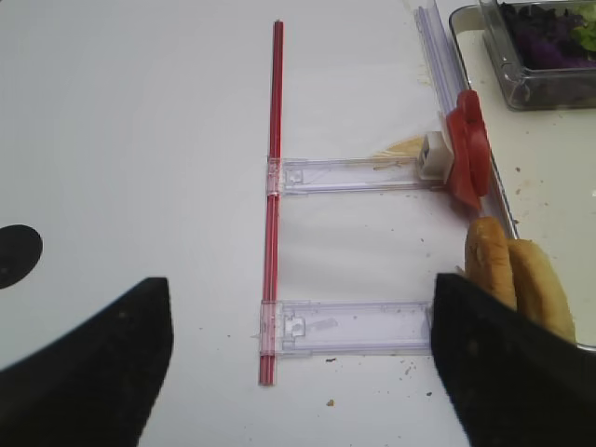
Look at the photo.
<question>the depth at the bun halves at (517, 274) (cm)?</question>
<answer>~26.0 cm</answer>
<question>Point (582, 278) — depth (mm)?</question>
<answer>~339 mm</answer>
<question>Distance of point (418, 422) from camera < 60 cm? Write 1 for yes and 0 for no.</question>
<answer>1</answer>
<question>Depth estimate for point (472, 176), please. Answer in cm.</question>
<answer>~34.3 cm</answer>
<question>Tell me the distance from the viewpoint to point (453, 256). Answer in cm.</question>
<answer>~35.6 cm</answer>
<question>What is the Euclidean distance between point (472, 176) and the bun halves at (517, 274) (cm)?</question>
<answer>~10.3 cm</answer>
